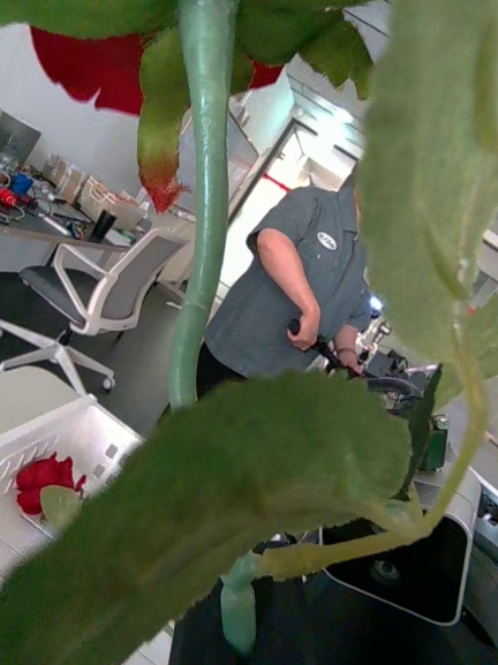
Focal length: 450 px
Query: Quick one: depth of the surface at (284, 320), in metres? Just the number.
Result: 1.34
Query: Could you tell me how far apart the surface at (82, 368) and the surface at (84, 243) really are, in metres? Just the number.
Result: 0.73
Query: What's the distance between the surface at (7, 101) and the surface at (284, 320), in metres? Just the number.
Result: 1.89
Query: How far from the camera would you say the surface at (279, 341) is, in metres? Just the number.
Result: 1.36
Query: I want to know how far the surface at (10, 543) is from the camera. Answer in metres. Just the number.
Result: 0.53
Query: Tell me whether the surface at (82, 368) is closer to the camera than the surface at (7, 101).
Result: No
